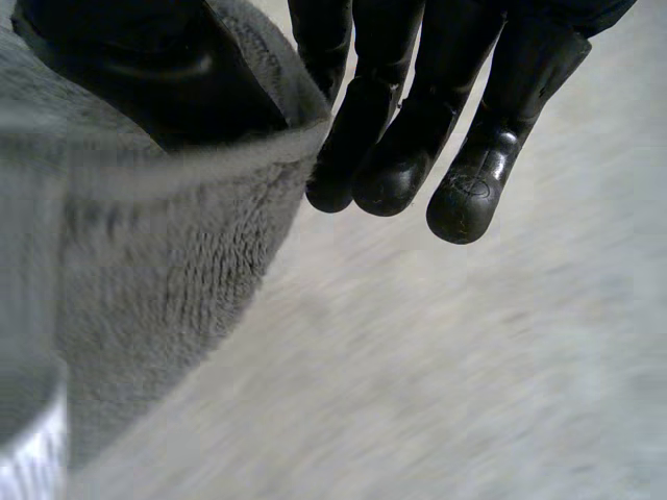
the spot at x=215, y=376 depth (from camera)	0.543 meters
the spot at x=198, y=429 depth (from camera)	0.521 meters
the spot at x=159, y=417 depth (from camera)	0.515 meters
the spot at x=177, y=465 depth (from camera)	0.506 meters
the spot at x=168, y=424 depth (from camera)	0.514 meters
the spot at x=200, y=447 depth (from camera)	0.517 meters
